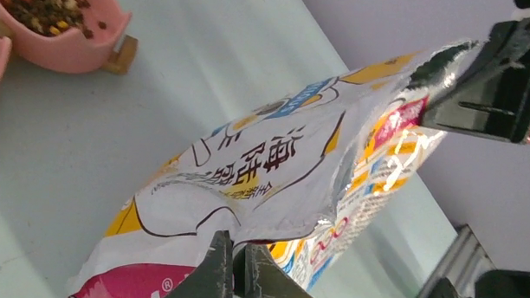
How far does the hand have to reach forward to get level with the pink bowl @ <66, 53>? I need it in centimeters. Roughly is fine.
Approximately 26 centimeters.
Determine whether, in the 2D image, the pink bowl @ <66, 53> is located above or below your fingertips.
In the 2D image, the pink bowl @ <66, 53> is above the fingertips.
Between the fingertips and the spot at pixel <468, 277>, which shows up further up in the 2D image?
The fingertips are further up in the 2D image.
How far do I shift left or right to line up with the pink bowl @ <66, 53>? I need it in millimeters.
For the pink bowl @ <66, 53>: 177 millimeters to the left.
